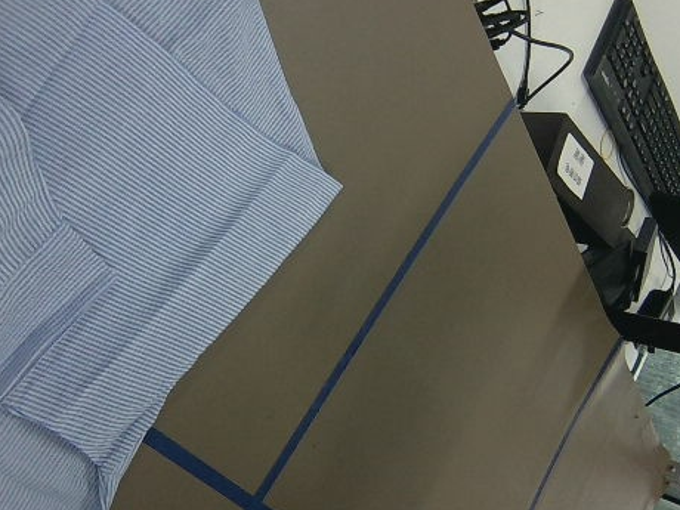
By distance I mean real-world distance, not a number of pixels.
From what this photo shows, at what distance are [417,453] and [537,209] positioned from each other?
0.262 metres

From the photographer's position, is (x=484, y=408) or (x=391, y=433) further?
(x=484, y=408)

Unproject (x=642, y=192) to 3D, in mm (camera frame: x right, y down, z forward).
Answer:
(482, -99, 1106)

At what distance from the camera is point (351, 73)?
46.3 centimetres

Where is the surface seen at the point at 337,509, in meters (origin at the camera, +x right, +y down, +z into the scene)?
(-0.002, 0.196, 0.537)

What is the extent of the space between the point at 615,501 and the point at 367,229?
0.708 metres

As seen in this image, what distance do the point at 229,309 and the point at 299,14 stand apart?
18.7cm

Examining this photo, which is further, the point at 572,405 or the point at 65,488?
the point at 572,405

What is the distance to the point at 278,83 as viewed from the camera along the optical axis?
0.419 meters

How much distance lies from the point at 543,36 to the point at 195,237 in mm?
604

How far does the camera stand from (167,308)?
37.9 centimetres

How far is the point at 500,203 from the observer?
2.063ft

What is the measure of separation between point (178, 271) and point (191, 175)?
0.054 m

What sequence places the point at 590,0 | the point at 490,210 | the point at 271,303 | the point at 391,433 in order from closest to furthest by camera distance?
the point at 271,303 < the point at 391,433 < the point at 490,210 < the point at 590,0

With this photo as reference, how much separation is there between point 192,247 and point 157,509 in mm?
160

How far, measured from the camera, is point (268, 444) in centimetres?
47.0

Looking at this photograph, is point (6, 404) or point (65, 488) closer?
point (6, 404)

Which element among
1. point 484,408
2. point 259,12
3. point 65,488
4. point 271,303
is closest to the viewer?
point 65,488

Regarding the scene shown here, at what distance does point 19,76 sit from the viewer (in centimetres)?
30.9

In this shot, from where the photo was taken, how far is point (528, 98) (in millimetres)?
798

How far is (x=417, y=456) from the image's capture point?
23.76 inches

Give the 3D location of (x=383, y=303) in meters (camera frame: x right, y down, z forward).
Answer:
(0.034, 0.038, 0.533)

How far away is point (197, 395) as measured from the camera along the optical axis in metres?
0.419
